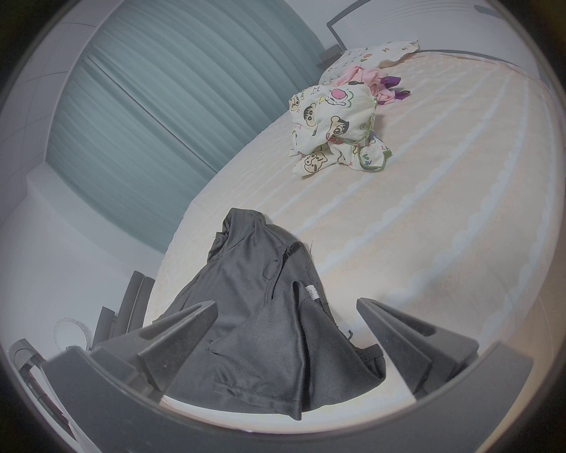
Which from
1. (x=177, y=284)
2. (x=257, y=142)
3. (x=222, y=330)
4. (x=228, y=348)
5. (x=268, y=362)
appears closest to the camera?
(x=268, y=362)

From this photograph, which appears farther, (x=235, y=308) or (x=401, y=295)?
(x=235, y=308)

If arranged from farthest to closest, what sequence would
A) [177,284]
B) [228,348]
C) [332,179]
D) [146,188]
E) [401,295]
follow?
[146,188], [177,284], [332,179], [228,348], [401,295]

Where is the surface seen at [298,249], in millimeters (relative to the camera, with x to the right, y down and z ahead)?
(21, 31, 207)

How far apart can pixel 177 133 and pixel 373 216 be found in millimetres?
1777

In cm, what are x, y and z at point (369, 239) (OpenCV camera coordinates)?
(9.8, 1.5, 15.9)

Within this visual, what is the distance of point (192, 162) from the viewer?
1.403 metres

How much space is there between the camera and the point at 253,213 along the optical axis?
33.3 cm

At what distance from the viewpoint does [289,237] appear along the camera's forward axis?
221 millimetres

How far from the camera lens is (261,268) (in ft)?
0.770

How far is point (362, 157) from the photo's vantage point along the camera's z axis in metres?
0.213

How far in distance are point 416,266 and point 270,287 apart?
0.571 feet

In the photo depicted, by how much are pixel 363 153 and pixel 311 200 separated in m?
0.116

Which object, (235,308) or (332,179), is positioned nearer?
(235,308)

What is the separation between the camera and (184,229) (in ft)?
2.730

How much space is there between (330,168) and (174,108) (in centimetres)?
167.4

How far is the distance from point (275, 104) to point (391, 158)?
151.4 centimetres

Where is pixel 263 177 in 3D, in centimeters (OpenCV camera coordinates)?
(-5.9, -14.9, 45.5)

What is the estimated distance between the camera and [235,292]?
23.6 centimetres

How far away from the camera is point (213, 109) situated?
114.0 centimetres

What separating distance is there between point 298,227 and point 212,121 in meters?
1.561

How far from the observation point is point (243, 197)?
0.460 metres

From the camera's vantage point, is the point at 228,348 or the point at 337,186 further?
the point at 337,186
